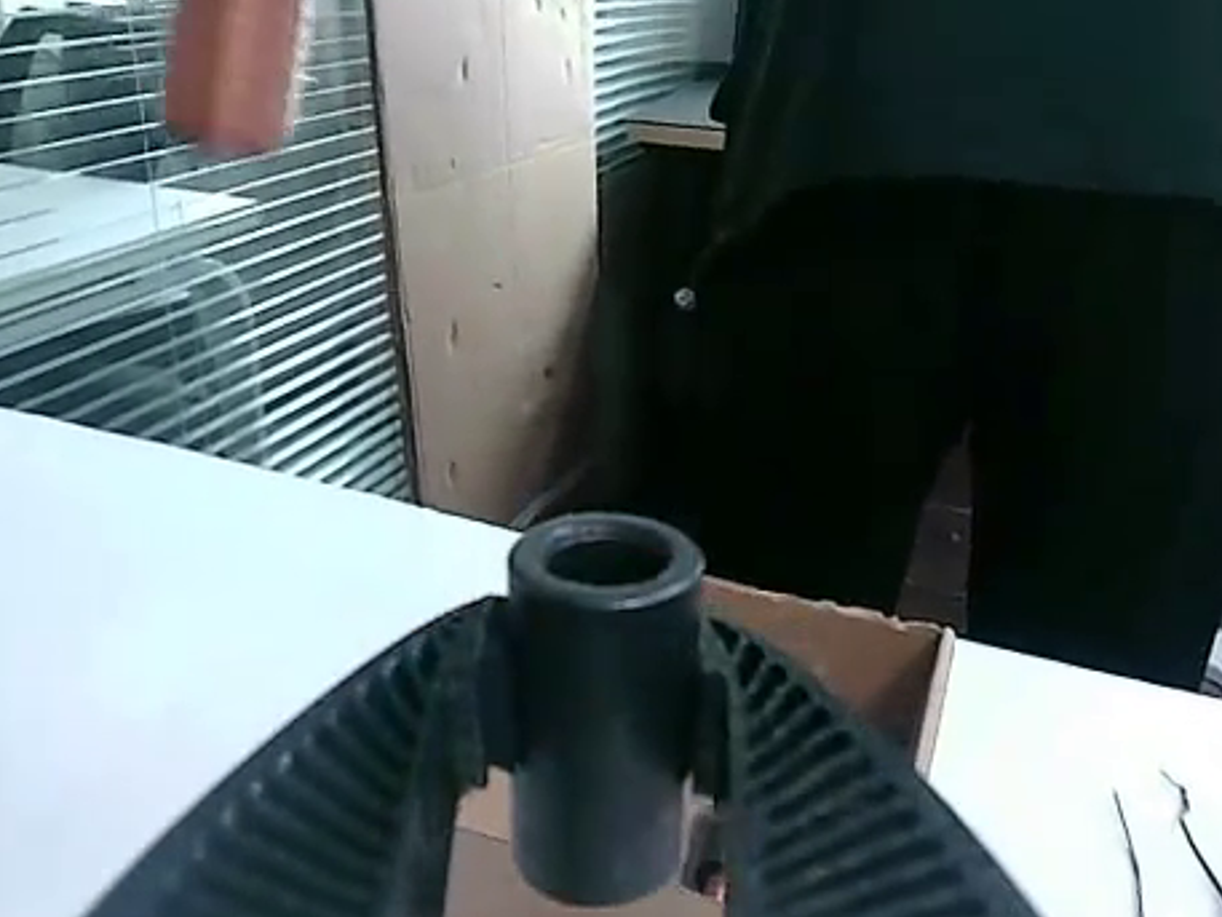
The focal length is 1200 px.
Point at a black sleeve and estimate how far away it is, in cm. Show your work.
Position in the image: (608, 733)
Edge pixels: (594, 514), (594, 907)
Apparent span = 907 − 514 = 393 px
True span ≈ 4.6 cm
Depth = focal length × true span / apparent span = 1200 × 4.6 / 393 = 14.0 cm
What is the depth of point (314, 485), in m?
0.611
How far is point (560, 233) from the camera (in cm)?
143.9
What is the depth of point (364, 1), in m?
1.102
